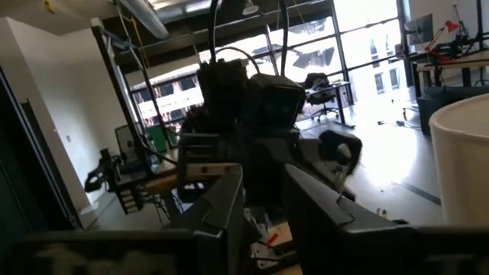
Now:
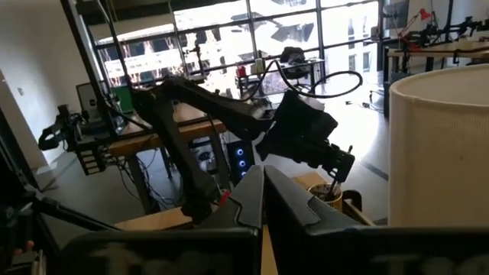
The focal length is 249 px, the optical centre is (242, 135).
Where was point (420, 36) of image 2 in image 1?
[450, 47]
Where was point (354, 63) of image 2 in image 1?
[382, 81]
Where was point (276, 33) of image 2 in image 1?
[297, 61]
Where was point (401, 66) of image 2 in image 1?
[434, 80]
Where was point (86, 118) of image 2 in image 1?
[124, 159]
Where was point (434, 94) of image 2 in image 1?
[480, 121]
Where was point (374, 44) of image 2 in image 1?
[401, 61]
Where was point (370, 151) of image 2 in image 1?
[412, 172]
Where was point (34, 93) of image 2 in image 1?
[80, 139]
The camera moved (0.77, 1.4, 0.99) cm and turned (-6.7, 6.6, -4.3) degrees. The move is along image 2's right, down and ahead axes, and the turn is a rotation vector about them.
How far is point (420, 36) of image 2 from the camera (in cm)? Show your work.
Match in image 1: (450, 47)
Lens distortion: small
Corrected for the turn = (450, 47) rotated by (6.7, -6.6, 4.3) degrees = (420, 37)
Parallax in y = 37 - 36 = 1 px, too small to triangulate
Estimated depth: about 327.7 cm
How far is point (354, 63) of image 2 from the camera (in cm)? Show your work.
Match in image 1: (382, 81)
Lens distortion: small
Corrected for the turn = (382, 81) rotated by (6.7, -6.6, 4.3) degrees = (354, 63)
Parallax in x = 354 - 354 = 0 px, too small to triangulate
Estimated depth: about 483.7 cm
